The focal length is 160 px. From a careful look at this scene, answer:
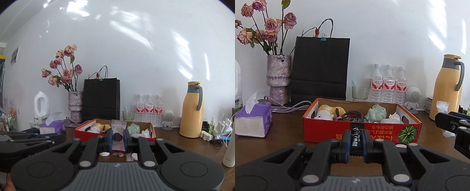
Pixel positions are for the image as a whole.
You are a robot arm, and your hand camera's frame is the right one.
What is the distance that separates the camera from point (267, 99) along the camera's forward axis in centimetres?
65.1

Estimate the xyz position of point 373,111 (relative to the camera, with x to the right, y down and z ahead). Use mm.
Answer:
(79, 59, 564)

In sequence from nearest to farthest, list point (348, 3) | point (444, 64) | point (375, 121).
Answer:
1. point (375, 121)
2. point (444, 64)
3. point (348, 3)

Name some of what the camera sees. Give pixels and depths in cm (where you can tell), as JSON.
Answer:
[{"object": "black candy stick", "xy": [357, 139]}, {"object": "red box", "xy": [378, 133], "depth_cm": 39.7}]

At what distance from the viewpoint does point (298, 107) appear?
2.140 feet

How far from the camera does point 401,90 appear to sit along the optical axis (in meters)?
0.743

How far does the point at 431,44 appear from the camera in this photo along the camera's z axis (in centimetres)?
75.3

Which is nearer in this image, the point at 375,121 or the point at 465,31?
the point at 375,121

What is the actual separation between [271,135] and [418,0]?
0.937 meters

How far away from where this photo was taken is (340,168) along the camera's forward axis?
30.7 cm

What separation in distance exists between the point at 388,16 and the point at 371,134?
0.624m

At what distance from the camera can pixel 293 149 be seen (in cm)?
8.6

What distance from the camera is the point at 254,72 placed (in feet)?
2.469

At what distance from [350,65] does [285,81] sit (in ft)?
1.078

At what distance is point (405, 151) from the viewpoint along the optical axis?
88mm

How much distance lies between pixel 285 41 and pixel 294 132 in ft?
1.700

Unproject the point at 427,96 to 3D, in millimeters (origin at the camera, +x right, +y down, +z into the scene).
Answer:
(427, 6, 814)
